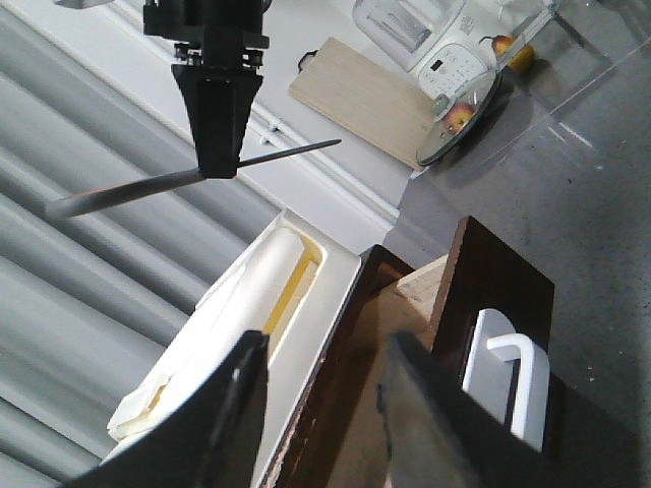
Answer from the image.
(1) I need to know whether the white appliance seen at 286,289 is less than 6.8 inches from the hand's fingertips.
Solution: No
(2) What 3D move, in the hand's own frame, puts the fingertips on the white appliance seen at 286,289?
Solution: Left: 1.0 inches, down: 3.6 inches, forward: 8.3 inches
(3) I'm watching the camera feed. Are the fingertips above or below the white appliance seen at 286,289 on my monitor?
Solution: Below
